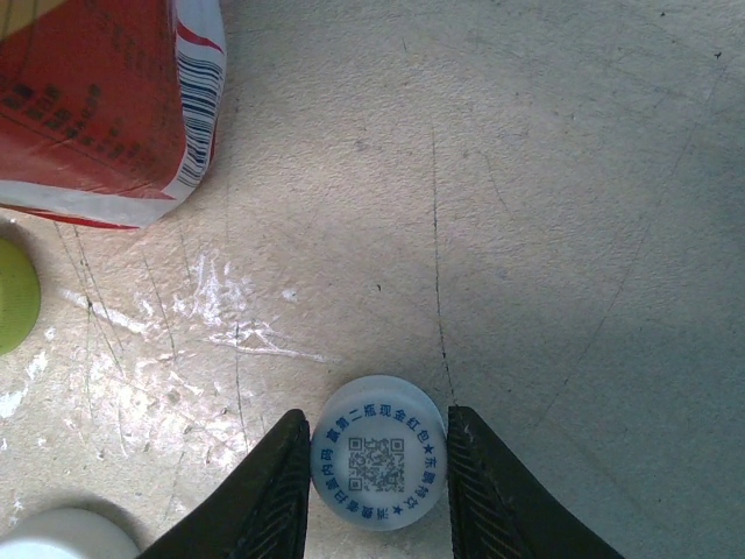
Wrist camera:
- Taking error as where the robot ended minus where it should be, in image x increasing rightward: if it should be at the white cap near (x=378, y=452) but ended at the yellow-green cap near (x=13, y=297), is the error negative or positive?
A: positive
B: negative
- B
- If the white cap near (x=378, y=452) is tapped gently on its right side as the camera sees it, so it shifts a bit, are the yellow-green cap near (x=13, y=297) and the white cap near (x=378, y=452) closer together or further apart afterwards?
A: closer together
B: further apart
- A
